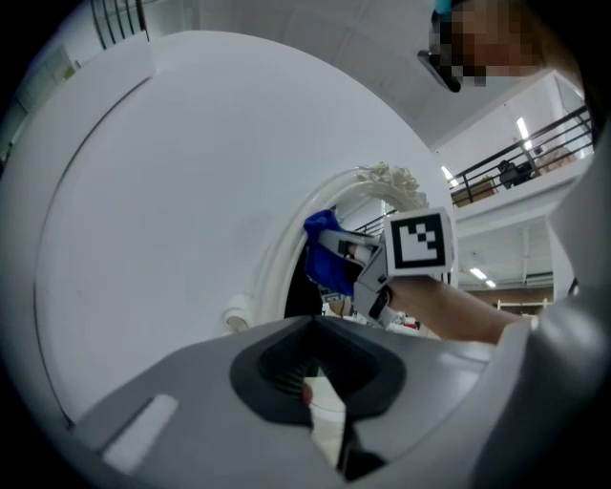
camera to the cloth seen at (325, 257) distance pls
1) 0.163 m
2) 0.233 m
2)
I'd like the distance from the camera to the spot at (219, 297).
1) 0.349 m
2) 0.206 m
2)
Work out how far the spot at (184, 304) is from the camera's viewpoint.
1) 0.184 m
2) 0.111 m
3) 0.067 m
1)
Distance of the spot at (221, 286) from the lens?
1) 0.211 m
2) 0.057 m
3) 0.110 m
4) 0.404 m
1)
What is the true 3D distance from the spot at (428, 299) to the cloth seen at (325, 257)?
1) 0.158 m
2) 0.287 m
3) 0.087 m
4) 0.523 m
1)
Is the spot at (419, 179) further back in the scene than the spot at (428, 299)?
1) Yes
2) No
1)
Quick one: depth of the spot at (350, 287)?
1) 0.143 m
2) 0.367 m
3) 0.229 m
3)
